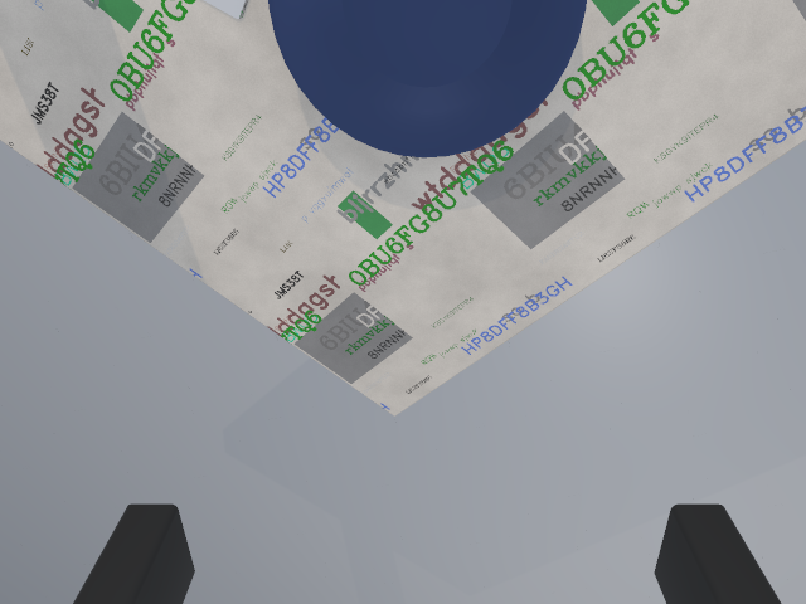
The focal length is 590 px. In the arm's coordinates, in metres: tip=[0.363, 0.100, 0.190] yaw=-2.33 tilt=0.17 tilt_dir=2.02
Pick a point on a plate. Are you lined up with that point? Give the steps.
Plate: at (427, 66)
Spot straight below the gripper: (447, 92)
Gap right in the image ≈ -0.012 m
Gap up in the image ≈ 0.014 m
Image right, in the arm's axes = (cos(yaw), sin(yaw)) = (cos(-2.33), sin(-2.33)) = (-0.688, -0.725)
Image up, in the arm's axes = (-sin(yaw), cos(yaw)) = (0.725, -0.688)
Move = gap right * image right + gap up * image up = -0.012 * (-0.688, -0.725) + 0.014 * (0.725, -0.688) = (0.018, -0.001) m
Target = tip + move = (0.363, 0.100) + (0.018, -0.001) = (0.381, 0.099) m
Distance to move = sqrt(0.018^2 + (-0.001)^2) = 0.018 m
Lined up (within 0.02 m)? 0.018 < 0.02, so yes
